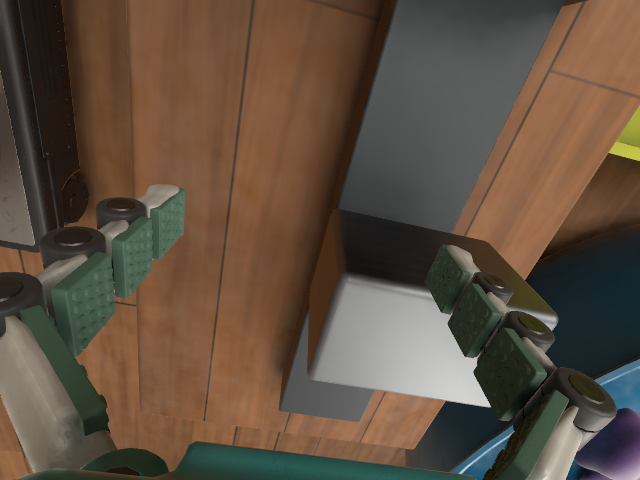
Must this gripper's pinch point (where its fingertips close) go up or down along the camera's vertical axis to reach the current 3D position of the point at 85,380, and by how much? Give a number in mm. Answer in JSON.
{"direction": "down", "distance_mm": 26}

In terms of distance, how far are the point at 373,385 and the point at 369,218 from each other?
0.121m

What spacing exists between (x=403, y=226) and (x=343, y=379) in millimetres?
123

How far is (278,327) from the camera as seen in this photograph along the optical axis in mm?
460

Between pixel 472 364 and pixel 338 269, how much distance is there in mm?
111

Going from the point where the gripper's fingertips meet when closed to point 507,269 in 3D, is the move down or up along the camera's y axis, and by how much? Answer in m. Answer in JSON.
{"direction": "down", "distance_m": 0.022}

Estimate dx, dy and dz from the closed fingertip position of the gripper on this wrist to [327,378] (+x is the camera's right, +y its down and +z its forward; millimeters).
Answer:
(8, 93, 66)

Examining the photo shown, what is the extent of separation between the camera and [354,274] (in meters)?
0.181

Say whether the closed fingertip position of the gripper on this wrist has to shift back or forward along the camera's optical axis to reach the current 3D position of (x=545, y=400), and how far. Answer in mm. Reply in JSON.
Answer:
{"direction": "back", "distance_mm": 67}

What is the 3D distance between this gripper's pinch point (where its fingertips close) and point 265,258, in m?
0.265

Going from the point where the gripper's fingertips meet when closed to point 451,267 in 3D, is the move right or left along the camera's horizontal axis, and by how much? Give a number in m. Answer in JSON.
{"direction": "right", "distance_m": 0.059}

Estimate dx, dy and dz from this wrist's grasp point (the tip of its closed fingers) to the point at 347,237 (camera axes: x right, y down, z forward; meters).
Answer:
(0.021, -0.001, 0.069)

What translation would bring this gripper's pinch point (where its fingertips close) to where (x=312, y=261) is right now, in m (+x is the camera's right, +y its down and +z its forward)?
(-0.007, 0.028, 0.259)

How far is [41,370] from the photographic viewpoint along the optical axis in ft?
0.190

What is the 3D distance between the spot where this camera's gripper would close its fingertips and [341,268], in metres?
0.043

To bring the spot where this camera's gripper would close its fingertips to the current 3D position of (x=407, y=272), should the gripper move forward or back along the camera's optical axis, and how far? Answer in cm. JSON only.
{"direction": "forward", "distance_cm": 4.7}

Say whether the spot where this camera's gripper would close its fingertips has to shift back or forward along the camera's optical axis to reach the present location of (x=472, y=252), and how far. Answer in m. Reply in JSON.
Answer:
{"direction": "forward", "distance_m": 0.098}

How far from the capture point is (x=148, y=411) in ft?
1.795

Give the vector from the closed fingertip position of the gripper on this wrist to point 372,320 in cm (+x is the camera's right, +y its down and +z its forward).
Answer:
(3.4, 4.8, 4.3)

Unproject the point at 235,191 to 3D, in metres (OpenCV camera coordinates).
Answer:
(-0.094, -0.054, 0.364)
